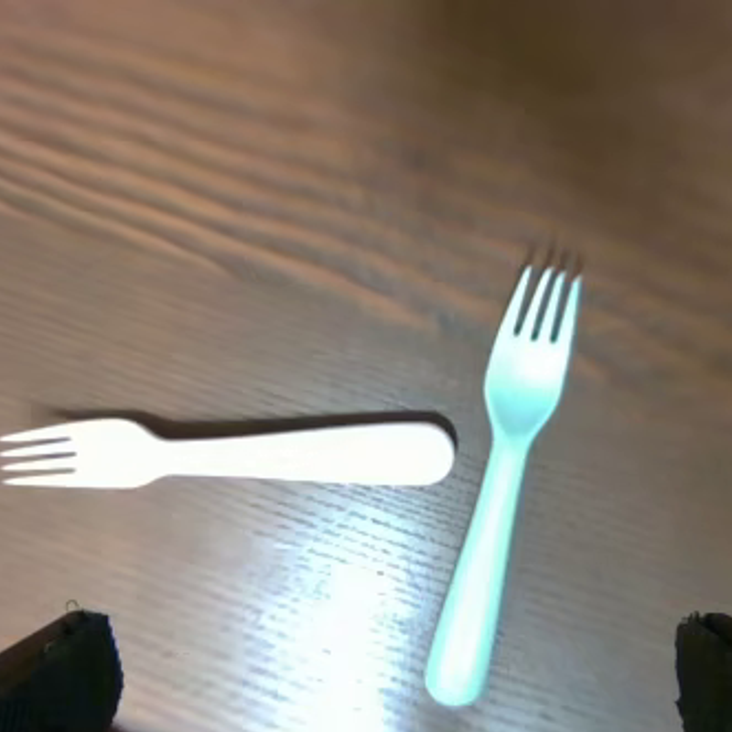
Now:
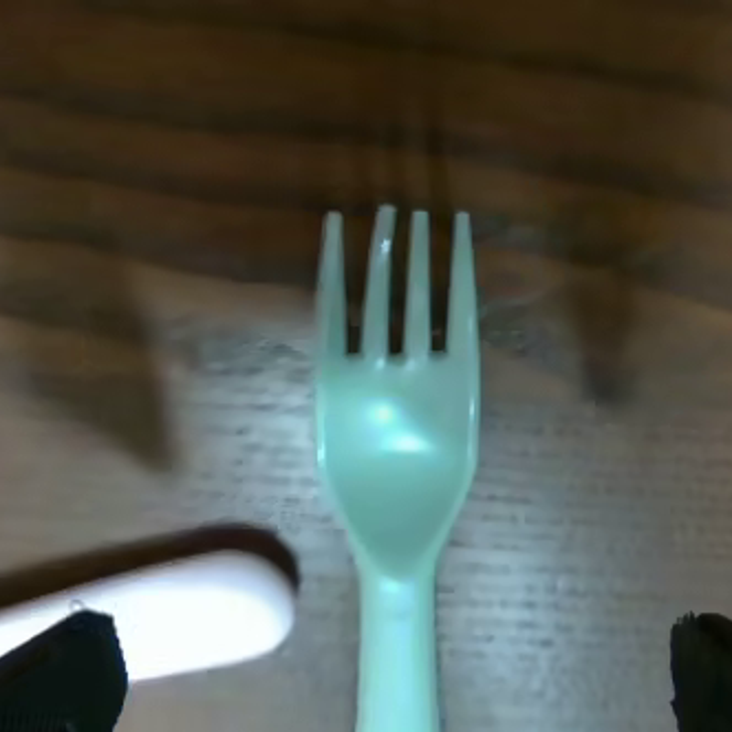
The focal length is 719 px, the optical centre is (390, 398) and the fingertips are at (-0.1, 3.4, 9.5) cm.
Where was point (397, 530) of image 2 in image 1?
[518, 415]
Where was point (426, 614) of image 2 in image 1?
[523, 457]
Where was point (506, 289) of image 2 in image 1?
[586, 324]
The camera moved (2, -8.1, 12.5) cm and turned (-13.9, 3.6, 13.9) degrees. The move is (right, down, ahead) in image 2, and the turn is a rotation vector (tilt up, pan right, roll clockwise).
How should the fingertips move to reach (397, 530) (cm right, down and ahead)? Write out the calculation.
In image 1: (518, 415)
Lens distortion: small
Without the rotation = (518, 415) rotated by (13.9, -3.6, -13.9) degrees = (454, 214)
Shift in y = 214 - 530 = -316 px
Pixels from centre = 214 - 398 = -184 px
Depth = (focal length · move down - pixels from centre · move ahead) / shift = (719 · (-8.1) - (-184) · 12.5) / (-316) = (-5823.9 - (-2300)) / (-316) = -3523.9 / (-316) = 11.2 cm
Right of the camera = (x - centre x) · depth / focal length = (397 - 390) · 11.2 / 719 = 0.1 cm
Down from the camera = (y - centre y) · depth / focal length = (530 - 398) · 11.2 / 719 = 2.1 cm
Offset = (right, down, depth) - fingertips = (0.1, 2.1, 11.2) - (-0.1, 3.4, 9.5) = (0.2, -1.3, 1.7) cm
Would closing now pinch that exact spot? no
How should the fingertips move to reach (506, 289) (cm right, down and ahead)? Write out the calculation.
In image 1: (586, 324)
Lens distortion: small
Without the rotation = (586, 324) rotated by (13.9, -3.6, -13.9) degrees = (503, 101)
Shift in y = 101 - 289 = -188 px
Pixels from centre = 101 - 398 = -297 px
Depth = (focal length · move down - pixels from centre · move ahead) / shift = (719 · (-8.1) - (-297) · 12.5) / (-188) = (-5823.9 - (-3712.5)) / (-188) = -2111.4 / (-188) = 11.2 cm
Right of the camera = (x - centre x) · depth / focal length = (506 - 390) · 11.2 / 719 = 1.8 cm
Down from the camera = (y - centre y) · depth / focal length = (289 - 398) · 11.2 / 719 = -1.7 cm
Offset = (right, down, depth) - fingertips = (1.8, -1.7, 11.2) - (-0.1, 3.4, 9.5) = (1.9, -5.1, 1.7) cm
Would closing now pinch that exact spot? no
